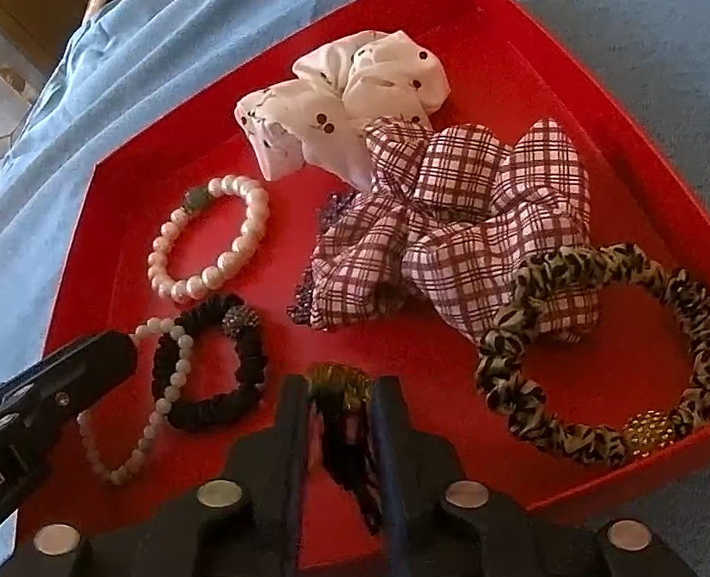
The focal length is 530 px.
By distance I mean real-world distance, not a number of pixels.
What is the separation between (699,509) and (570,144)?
102 millimetres

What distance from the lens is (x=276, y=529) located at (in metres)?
0.076

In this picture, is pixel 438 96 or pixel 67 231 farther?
pixel 67 231

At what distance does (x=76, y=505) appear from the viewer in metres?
0.179

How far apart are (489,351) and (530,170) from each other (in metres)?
0.057

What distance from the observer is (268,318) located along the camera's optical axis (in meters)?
0.194

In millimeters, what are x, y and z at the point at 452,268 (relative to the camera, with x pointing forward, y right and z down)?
(129, 24, -5)

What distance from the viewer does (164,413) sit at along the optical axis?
185mm

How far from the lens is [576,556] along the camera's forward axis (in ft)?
0.229

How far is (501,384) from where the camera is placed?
107mm

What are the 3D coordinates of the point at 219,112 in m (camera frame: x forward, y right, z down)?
(0.271, -0.074, -0.095)

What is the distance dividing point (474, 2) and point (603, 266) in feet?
0.607

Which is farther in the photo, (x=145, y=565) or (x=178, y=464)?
(x=178, y=464)

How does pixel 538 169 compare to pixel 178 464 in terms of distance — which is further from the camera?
pixel 178 464

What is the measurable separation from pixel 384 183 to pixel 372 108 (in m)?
0.041

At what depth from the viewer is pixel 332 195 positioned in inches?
8.25

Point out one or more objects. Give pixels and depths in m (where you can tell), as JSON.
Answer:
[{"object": "gold-ball tasselled ornament", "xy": [343, 408], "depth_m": 0.119}, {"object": "plaid scrunchie", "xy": [456, 226], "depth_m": 0.138}, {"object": "small-bead bracelet", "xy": [135, 417]}, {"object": "zebra-print scrunchie", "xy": [611, 348], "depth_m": 0.128}, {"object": "black hair tie", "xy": [213, 371]}, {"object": "large pearl bracelet", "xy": [210, 249]}]

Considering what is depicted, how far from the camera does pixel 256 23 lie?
0.362 metres
